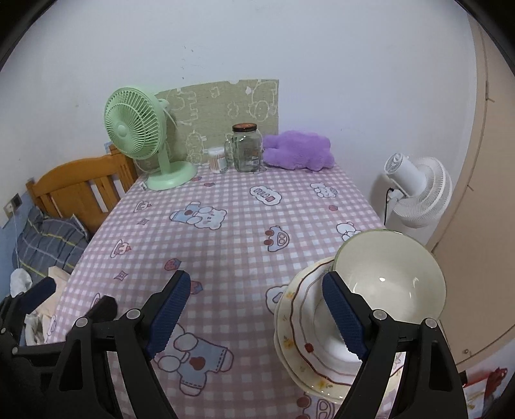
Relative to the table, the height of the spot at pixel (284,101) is 20.1 cm.
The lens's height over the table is 26.3 cm.
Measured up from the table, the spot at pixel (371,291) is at 8.5 cm.
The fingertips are 15.2 cm off the table.
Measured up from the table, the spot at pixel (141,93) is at 28.5 cm.
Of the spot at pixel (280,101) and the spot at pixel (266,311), the spot at pixel (280,101) is higher.
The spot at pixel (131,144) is 16.4 cm above the table.
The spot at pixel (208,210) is 0.0 cm above the table.
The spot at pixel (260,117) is 14.6 cm above the table.
